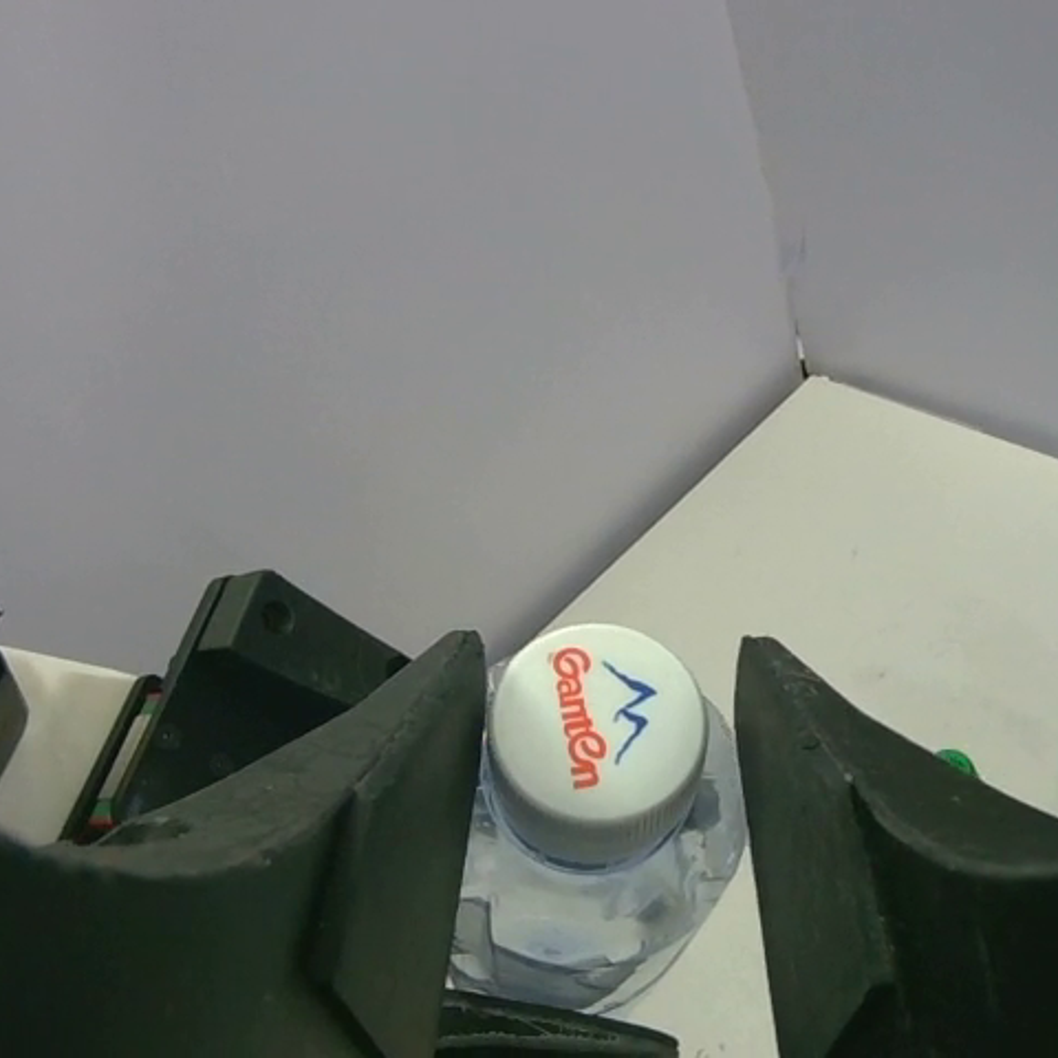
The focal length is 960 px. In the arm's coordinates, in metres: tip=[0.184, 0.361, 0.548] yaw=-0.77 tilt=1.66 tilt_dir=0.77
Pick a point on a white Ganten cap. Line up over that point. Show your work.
White Ganten cap: pixel (596, 704)
Spot straight below the gripper: (606, 644)
Error right in the picture ≈ 0.000 m
Error up in the picture ≈ -0.016 m
Picture right, in the arm's axes = (cos(yaw), sin(yaw)) = (cos(-0.77), sin(-0.77)) = (0.718, -0.696)
Picture up, in the arm's axes = (-sin(yaw), cos(yaw)) = (0.696, 0.718)
Move = error right × picture right + error up × picture up = 0.000 × (0.718, -0.696) + (-0.016) × (0.696, 0.718) = (-0.011, -0.011) m
New position = tip + move = (0.184, 0.361) + (-0.011, -0.011) = (0.173, 0.350) m
Length of the move = √((-0.011)² + (-0.011)²) = 0.016 m
Already lined up (within 0.02 m)? 0.016 < 0.02, so yes
